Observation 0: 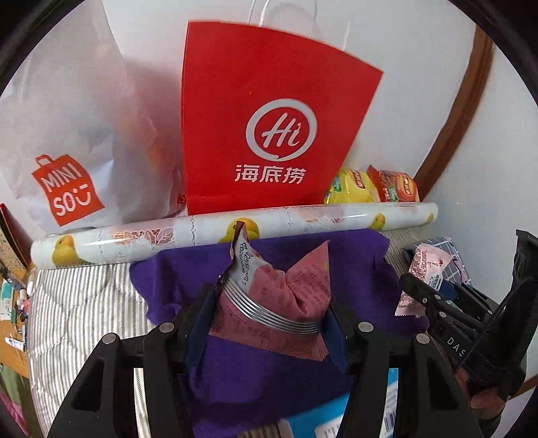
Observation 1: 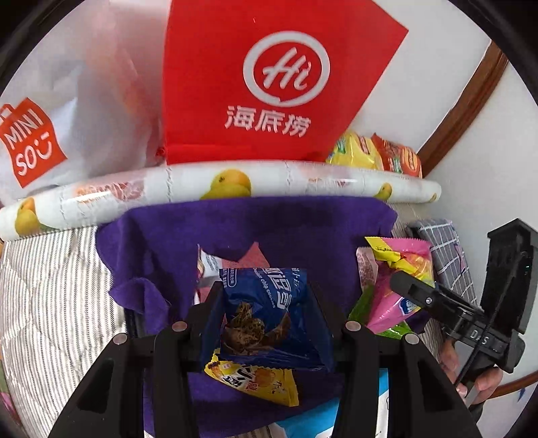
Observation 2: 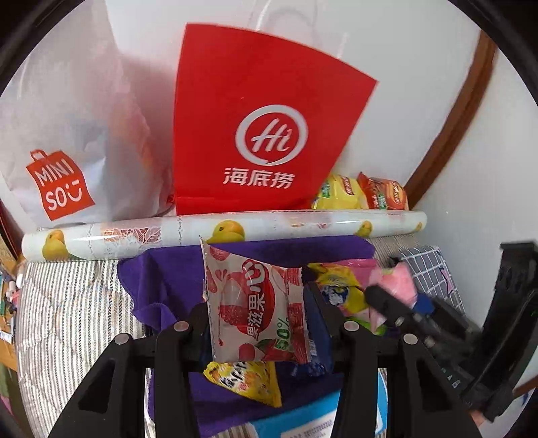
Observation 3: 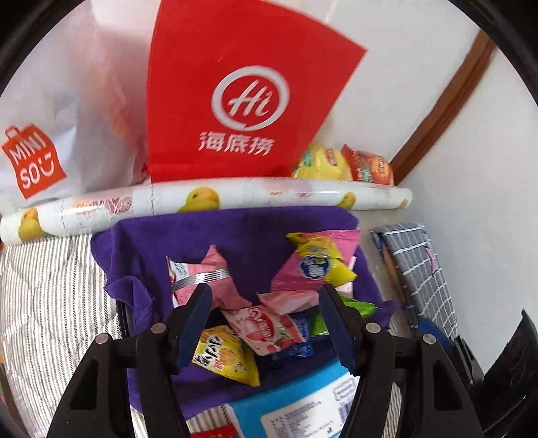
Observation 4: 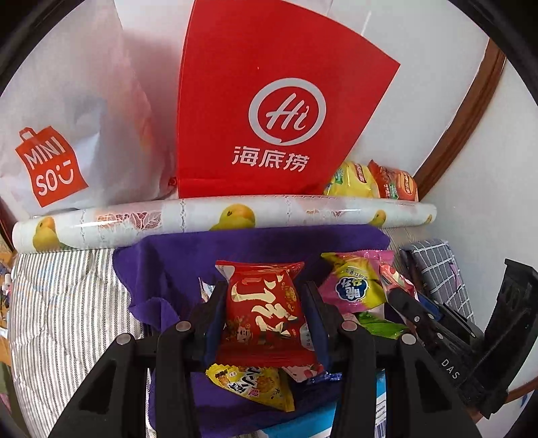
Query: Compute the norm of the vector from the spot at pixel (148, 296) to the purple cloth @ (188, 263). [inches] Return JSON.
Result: {"answer_in": 2.4}
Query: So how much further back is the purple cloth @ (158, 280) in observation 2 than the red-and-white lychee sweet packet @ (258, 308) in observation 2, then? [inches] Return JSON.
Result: {"answer_in": 4.7}
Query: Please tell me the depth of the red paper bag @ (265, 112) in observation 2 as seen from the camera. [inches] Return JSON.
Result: {"answer_in": 7.6}
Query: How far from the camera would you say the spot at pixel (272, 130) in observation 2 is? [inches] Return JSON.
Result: {"answer_in": 8.5}
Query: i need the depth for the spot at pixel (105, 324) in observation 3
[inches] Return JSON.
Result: {"answer_in": 6.4}
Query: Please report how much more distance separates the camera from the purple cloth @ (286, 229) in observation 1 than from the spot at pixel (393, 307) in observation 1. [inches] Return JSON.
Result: {"answer_in": 3.7}
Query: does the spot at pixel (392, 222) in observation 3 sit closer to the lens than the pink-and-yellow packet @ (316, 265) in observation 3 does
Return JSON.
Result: {"answer": false}
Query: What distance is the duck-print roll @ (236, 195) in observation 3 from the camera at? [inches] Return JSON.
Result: {"answer_in": 9.8}
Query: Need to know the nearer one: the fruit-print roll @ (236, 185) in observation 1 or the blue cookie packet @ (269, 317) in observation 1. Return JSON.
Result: {"answer": "blue cookie packet"}
